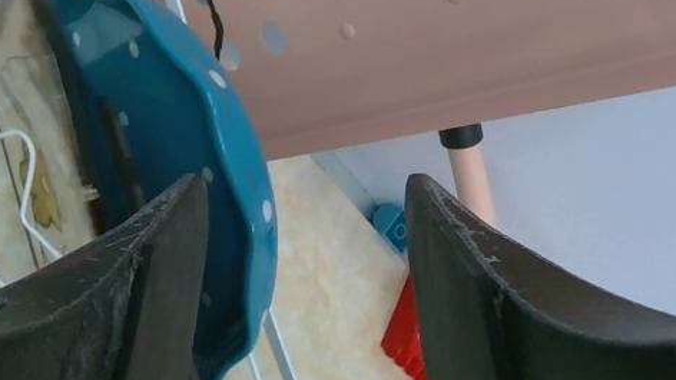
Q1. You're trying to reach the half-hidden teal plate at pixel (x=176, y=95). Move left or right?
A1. Left

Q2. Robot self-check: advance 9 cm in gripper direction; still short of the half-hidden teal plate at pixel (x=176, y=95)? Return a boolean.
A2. False

